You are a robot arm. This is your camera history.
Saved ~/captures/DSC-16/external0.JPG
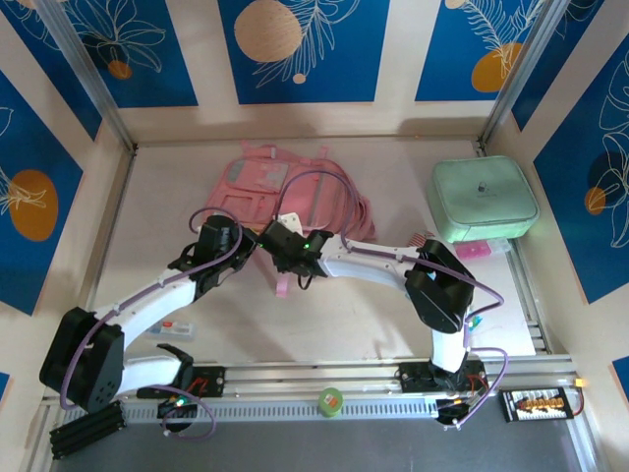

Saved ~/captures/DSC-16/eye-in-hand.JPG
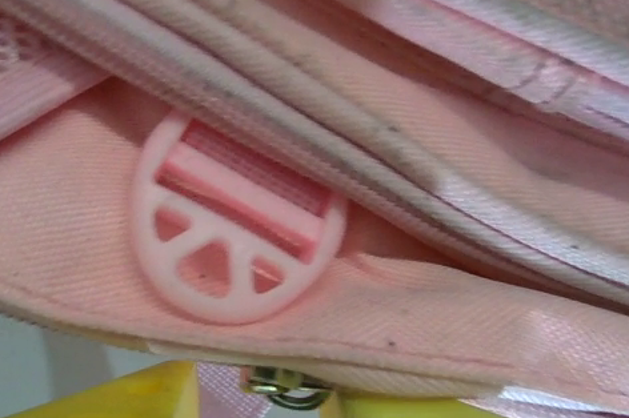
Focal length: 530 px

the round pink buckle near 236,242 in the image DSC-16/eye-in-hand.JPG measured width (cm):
3.0
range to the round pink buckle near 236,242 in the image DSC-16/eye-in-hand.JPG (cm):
7.6
